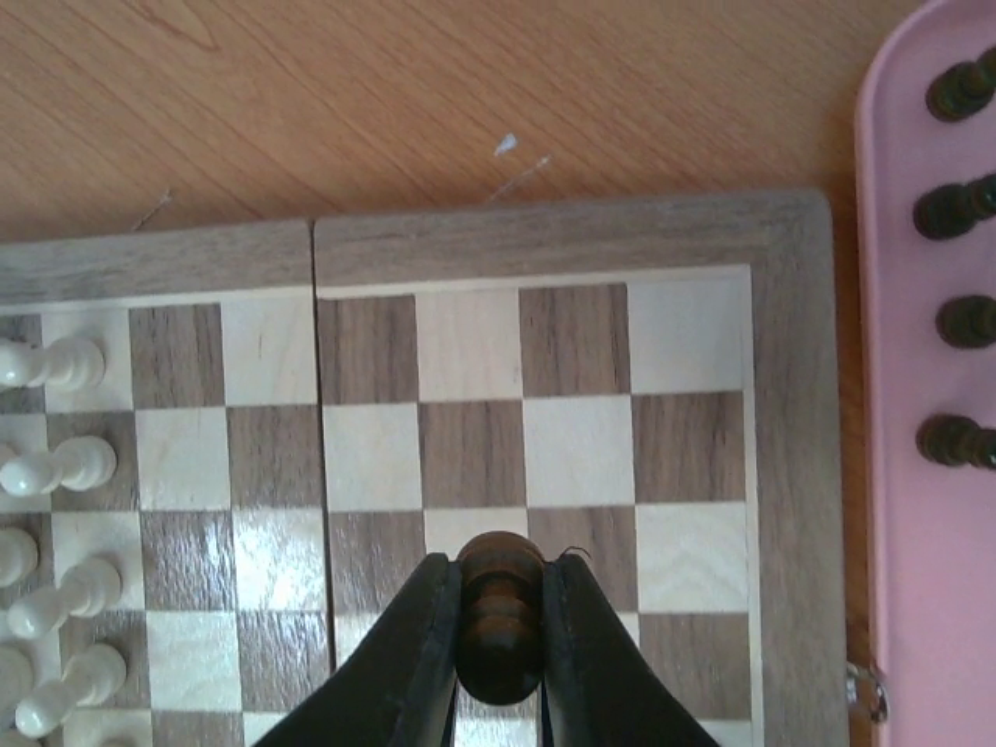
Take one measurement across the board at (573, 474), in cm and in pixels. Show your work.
Real span ≈ 21.2 cm
Edge pixels: (107, 488), (838, 467)
Span in pixels = √((838 - 107)² + (488 - 467)²) = 731 px
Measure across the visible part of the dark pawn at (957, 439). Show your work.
Real span ≈ 1.4 cm
Edge pixels: (955, 466), (959, 416)
Span in pixels = √((959 - 955)² + (466 - 416)²) = 50 px
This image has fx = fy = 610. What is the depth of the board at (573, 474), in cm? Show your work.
Depth = focal length × real span / span in pixels = 610 × 21.2 / 731 = 17.7 cm
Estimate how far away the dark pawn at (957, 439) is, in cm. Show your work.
Depth = focal length × real span / span in pixels = 610 × 1.4 / 50 = 17.1 cm
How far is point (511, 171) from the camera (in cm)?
19.4
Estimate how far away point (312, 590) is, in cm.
17.8
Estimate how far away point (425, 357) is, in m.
0.173
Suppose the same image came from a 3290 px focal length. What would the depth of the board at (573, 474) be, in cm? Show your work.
Depth = focal length × real span / span in pixels = 3290 × 21.2 / 731 = 95.4 cm
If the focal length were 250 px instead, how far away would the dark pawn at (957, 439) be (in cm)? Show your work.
Depth = focal length × real span / span in pixels = 250 × 1.4 / 50 = 7.0 cm
